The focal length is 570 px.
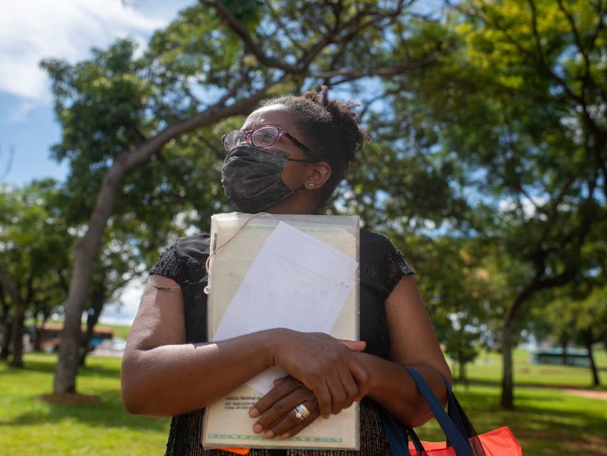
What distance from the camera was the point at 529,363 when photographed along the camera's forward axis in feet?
261

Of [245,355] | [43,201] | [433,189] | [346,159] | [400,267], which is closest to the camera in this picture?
[245,355]

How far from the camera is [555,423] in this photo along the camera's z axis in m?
14.4

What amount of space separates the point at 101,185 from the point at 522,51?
8645mm

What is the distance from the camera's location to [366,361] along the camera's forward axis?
1343 millimetres

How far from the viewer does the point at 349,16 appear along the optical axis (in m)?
12.2

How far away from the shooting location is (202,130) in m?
13.2

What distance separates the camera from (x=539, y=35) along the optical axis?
33.2ft

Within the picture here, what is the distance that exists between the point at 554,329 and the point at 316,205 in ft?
170

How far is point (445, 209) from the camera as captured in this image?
13.3 meters

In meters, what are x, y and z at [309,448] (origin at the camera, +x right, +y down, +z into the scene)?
(0.01, 0.51, 1.34)

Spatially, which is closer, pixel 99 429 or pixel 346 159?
pixel 346 159

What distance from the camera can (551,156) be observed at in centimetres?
1411

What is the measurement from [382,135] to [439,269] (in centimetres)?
347

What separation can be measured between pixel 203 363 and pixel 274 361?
159mm

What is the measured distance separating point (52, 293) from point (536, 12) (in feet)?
105

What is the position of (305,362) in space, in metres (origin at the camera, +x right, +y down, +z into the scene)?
(0.00, 0.29, 1.26)

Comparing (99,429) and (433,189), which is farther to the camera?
(433,189)

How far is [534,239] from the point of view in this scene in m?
14.5

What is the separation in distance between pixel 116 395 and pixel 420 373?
591 inches

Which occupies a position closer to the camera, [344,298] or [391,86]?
[344,298]

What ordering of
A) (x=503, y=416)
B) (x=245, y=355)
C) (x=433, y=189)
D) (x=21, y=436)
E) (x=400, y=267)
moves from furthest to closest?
1. (x=503, y=416)
2. (x=433, y=189)
3. (x=21, y=436)
4. (x=400, y=267)
5. (x=245, y=355)

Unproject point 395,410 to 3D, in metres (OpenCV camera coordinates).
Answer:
(0.23, 0.47, 1.46)
